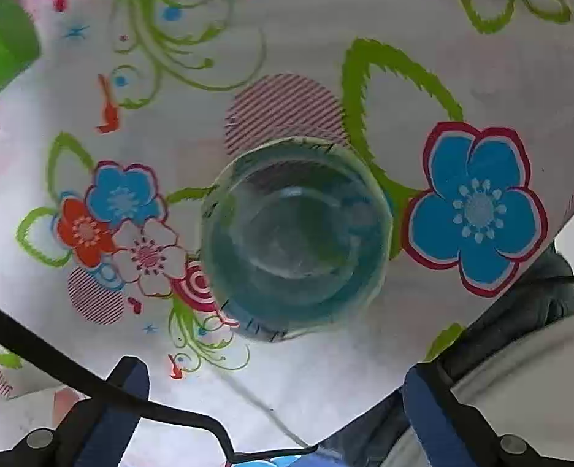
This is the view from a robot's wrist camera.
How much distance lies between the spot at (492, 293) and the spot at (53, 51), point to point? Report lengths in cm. about 27.8 centimeters
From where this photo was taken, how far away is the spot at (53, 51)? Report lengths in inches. about 6.2 inches
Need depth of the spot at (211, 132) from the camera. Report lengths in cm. about 17.2 centimeters
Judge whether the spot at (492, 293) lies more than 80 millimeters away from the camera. yes
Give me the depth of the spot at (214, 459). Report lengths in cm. about 22.3 centimeters
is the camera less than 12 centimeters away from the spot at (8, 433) no
